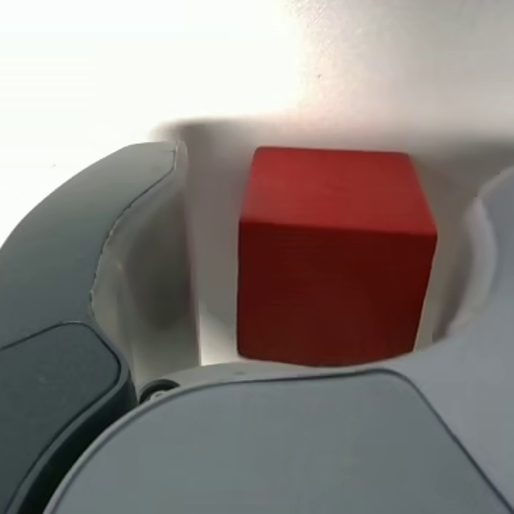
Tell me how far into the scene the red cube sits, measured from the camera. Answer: 112 millimeters
